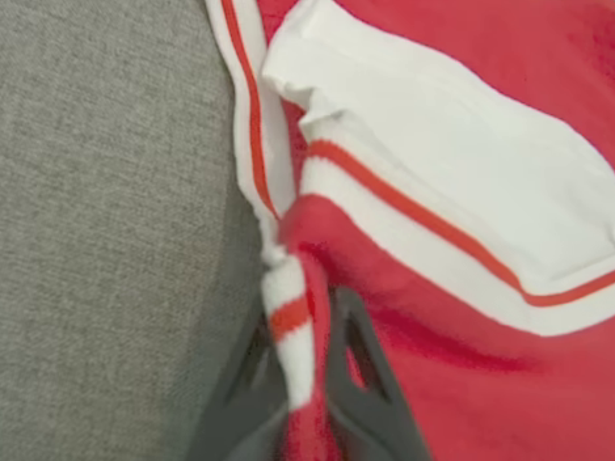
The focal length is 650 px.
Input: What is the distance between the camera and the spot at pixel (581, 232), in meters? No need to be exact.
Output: That's 0.21 meters.
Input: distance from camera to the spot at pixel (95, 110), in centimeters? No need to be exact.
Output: Its depth is about 16 centimeters.
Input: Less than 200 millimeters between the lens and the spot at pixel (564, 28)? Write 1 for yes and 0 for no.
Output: 0
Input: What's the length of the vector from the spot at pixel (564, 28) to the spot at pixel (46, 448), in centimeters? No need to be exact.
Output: The distance is about 26 centimeters.
